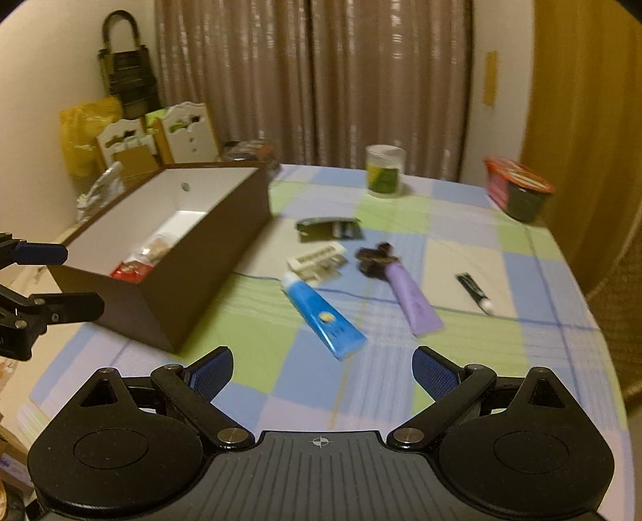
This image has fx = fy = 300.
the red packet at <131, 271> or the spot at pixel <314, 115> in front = the red packet at <131, 271>
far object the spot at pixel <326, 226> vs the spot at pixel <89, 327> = the spot at pixel <326, 226>
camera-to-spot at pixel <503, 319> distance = 359mm
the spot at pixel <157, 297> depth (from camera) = 294mm
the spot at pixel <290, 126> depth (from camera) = 1608mm
